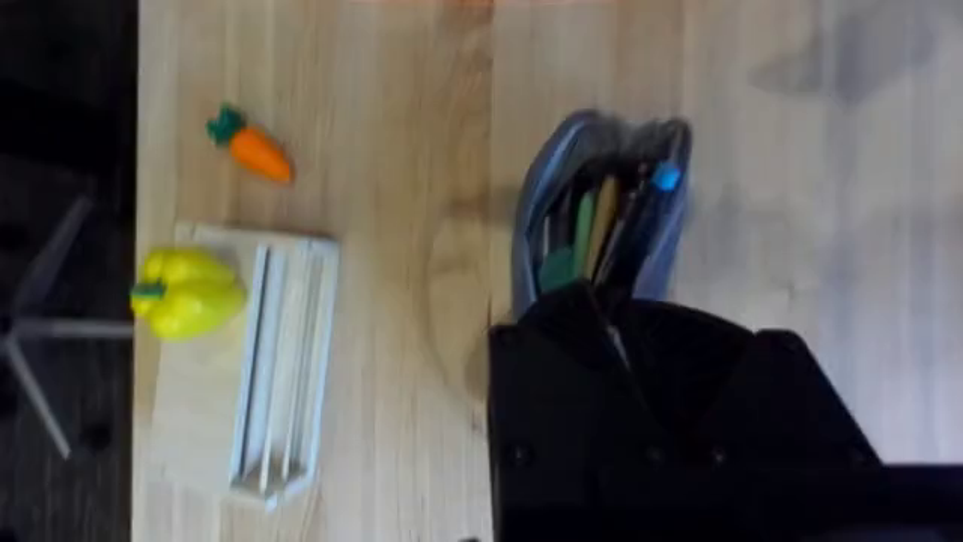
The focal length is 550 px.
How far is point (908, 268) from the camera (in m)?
0.37
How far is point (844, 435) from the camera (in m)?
0.12
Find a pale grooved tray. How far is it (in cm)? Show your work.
Position in the image: (235, 438)
Endpoints: (229, 494), (258, 232)
Span in pixels = sqrt((258 - 229)^2 + (494 - 232)^2) = 264 px
True span ≈ 19.1 cm
Depth = focal length * true span / span in pixels = 550 * 19.1 / 264 = 39.8 cm
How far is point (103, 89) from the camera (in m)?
1.51
